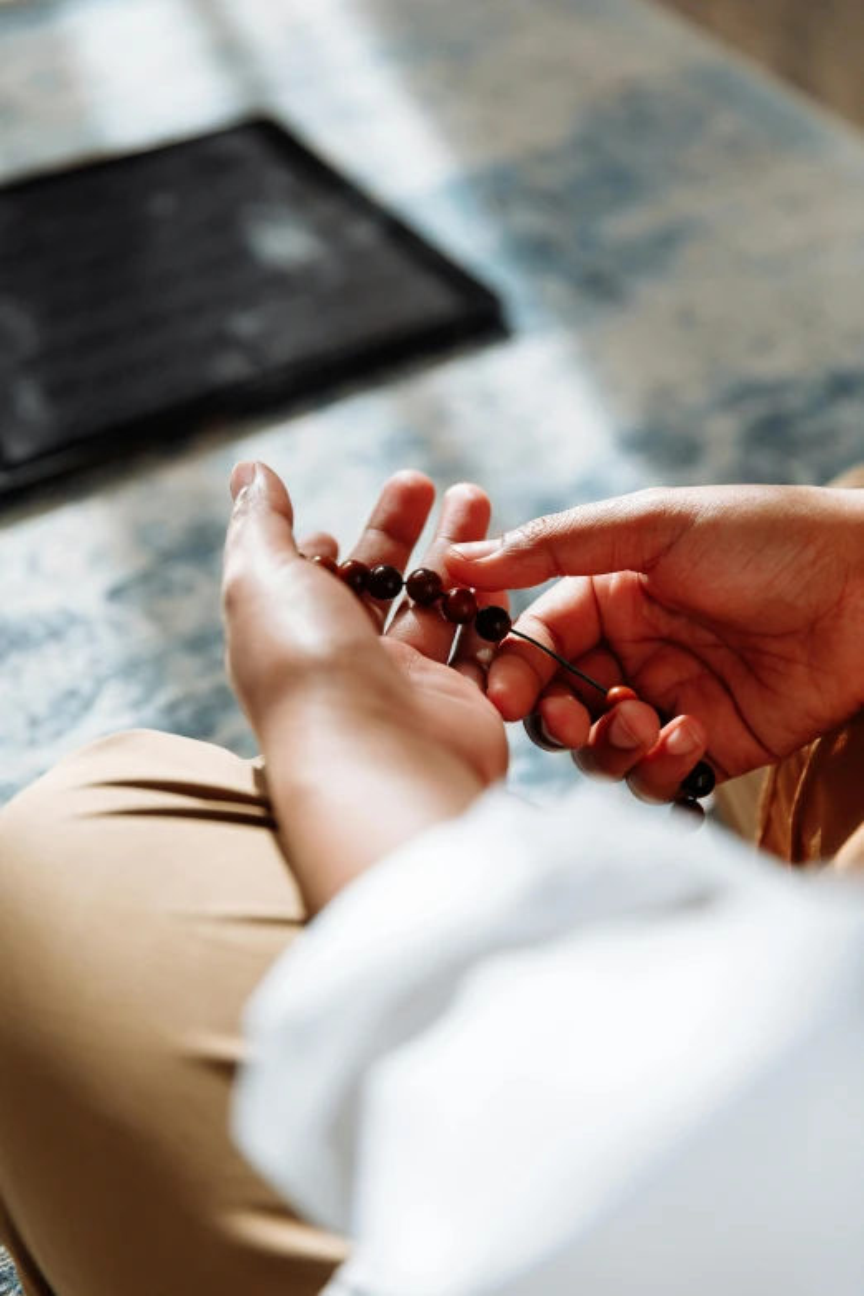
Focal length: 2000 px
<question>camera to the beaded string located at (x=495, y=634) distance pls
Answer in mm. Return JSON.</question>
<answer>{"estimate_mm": 655}</answer>
